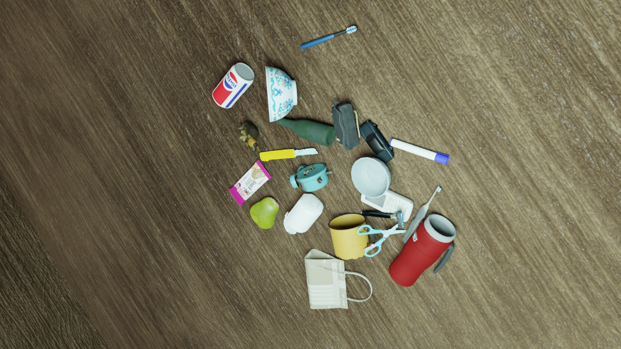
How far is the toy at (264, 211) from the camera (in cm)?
138.1
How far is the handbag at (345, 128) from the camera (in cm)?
111.1
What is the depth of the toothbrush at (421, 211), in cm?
109.7
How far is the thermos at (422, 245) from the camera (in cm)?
109.5
